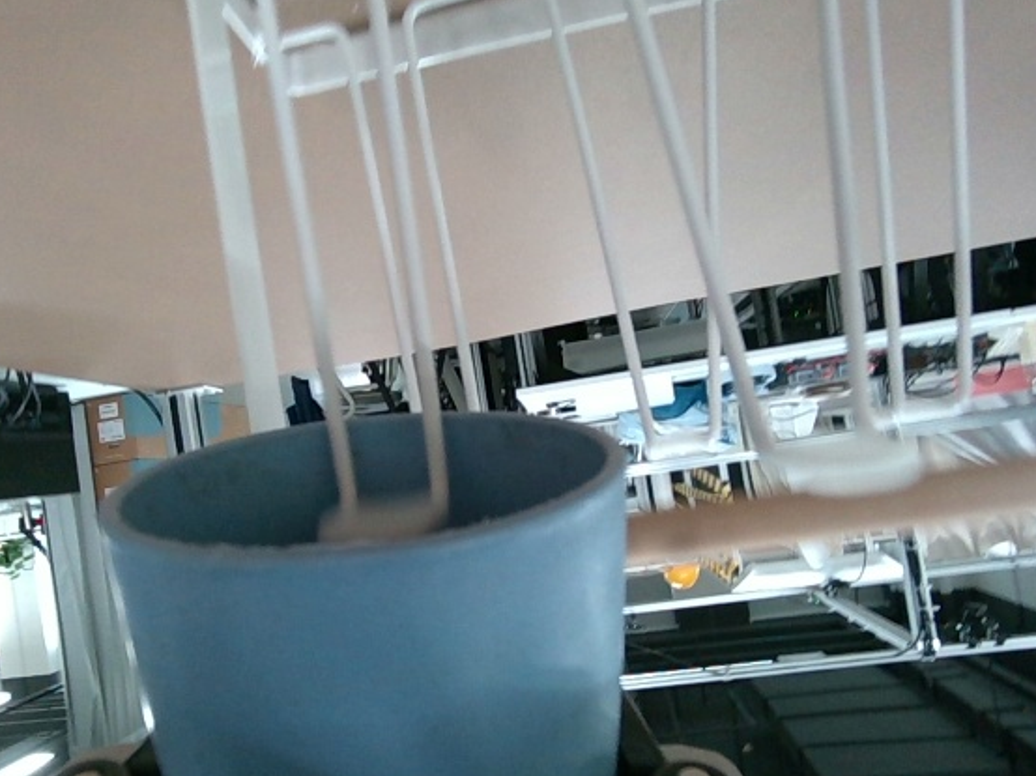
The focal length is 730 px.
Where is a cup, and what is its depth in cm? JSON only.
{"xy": [369, 661], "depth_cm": 8.3}
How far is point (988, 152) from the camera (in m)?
0.459
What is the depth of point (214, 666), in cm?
8.7
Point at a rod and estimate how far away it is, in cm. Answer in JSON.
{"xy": [904, 503], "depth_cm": 15.1}
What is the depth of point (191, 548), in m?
0.085
